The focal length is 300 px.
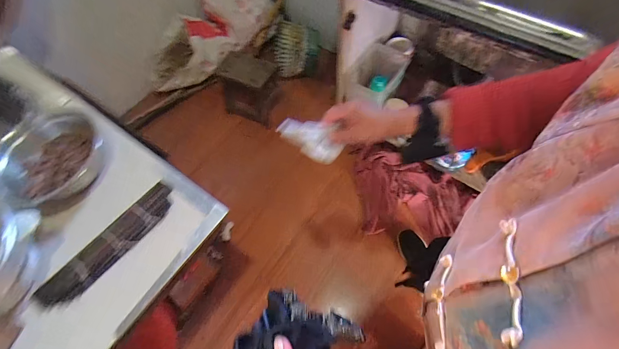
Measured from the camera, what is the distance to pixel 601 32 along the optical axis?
0.808 metres

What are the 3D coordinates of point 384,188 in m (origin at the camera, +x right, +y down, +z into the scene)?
(0.322, 0.059, 1.301)

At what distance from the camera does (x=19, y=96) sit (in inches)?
33.76

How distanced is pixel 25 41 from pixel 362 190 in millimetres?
1448

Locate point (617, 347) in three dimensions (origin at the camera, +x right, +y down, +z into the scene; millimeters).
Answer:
(136, 76, 133)

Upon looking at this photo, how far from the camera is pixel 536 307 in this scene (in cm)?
18.1

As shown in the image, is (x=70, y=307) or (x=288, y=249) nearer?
(x=70, y=307)

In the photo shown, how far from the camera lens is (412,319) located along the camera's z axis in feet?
3.538

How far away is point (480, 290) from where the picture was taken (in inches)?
8.92

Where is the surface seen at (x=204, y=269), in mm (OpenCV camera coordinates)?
(-410, 371, 1183)

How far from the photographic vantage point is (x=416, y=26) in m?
1.255

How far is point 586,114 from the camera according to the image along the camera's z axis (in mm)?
198

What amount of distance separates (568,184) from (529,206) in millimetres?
29

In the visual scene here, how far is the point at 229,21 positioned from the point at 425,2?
113.1cm

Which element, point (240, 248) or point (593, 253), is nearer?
point (593, 253)

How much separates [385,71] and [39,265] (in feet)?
4.382

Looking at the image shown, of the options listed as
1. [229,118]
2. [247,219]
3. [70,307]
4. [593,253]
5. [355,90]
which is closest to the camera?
[593,253]

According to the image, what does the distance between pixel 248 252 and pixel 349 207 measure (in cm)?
47.4

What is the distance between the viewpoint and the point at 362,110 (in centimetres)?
45.2

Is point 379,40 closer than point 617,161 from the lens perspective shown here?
No

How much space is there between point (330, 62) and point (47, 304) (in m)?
1.467

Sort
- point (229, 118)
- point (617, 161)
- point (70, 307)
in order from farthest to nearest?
point (229, 118)
point (70, 307)
point (617, 161)

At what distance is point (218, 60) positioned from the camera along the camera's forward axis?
156.0cm
